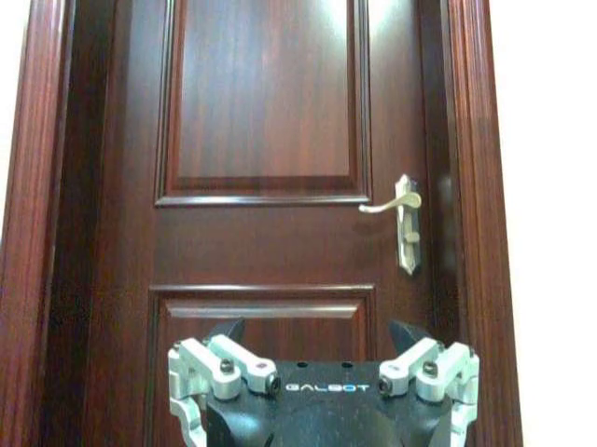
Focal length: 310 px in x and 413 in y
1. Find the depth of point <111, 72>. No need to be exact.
67 centimeters
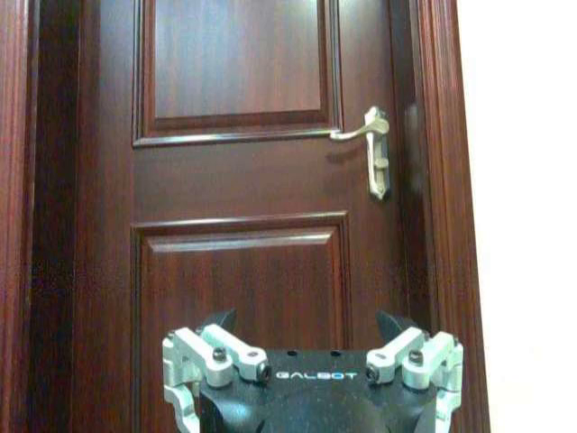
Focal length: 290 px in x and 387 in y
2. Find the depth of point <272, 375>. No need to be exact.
13 centimeters
